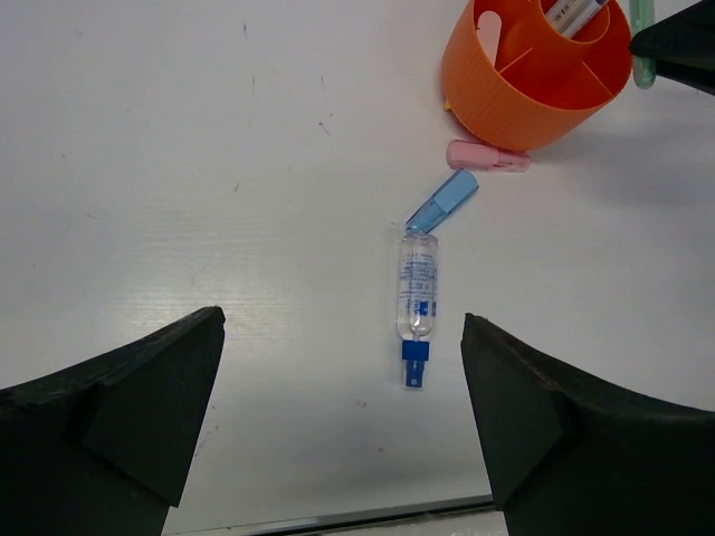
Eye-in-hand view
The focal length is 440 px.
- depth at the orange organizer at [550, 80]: 15 inches
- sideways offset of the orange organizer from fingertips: right: 7 inches
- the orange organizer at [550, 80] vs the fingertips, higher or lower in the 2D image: higher
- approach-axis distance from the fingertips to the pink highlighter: 11 inches
